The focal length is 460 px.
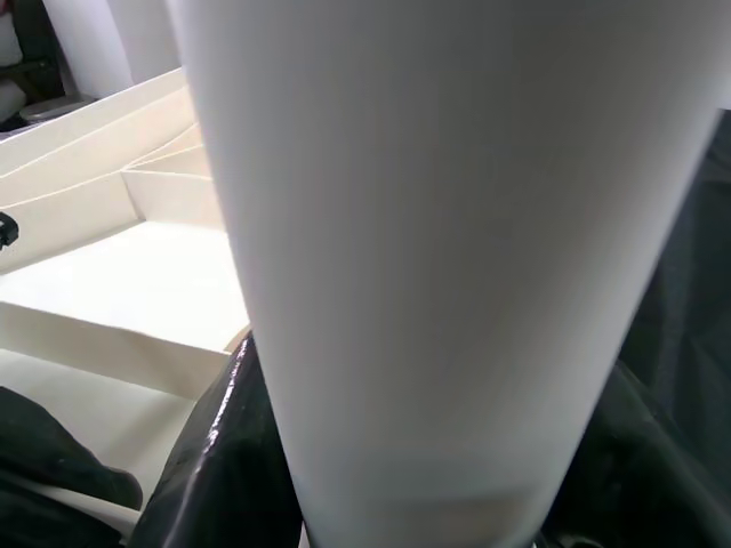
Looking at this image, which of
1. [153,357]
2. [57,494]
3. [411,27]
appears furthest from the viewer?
[153,357]

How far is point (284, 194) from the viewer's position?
0.135 ft

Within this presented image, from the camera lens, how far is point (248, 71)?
0.036 m

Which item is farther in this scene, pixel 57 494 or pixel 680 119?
pixel 57 494

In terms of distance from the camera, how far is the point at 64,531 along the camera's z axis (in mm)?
122

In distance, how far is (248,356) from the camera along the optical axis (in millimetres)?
68

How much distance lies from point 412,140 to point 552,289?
2.1 centimetres

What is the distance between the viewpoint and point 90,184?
0.312m

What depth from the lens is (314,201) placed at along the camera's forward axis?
40 mm

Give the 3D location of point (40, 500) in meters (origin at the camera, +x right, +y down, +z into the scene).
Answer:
(-0.084, 0.060, 0.120)

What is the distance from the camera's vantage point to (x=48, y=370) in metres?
0.219

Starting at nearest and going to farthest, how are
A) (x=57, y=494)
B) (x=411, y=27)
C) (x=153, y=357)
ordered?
(x=411, y=27)
(x=57, y=494)
(x=153, y=357)

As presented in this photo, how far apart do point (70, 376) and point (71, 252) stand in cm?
10.1

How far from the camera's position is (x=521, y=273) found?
4.4cm

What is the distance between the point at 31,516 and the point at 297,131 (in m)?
0.136

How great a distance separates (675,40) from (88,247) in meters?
0.323

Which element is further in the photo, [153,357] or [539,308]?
[153,357]

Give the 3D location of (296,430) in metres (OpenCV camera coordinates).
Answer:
(-0.008, 0.019, 0.055)

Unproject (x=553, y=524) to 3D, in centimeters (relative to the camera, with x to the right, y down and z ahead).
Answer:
(2.6, 3.4, 6.2)

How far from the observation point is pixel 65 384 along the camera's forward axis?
21.1 centimetres

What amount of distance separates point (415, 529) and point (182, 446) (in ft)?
0.103

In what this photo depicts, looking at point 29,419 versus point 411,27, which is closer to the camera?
point 411,27
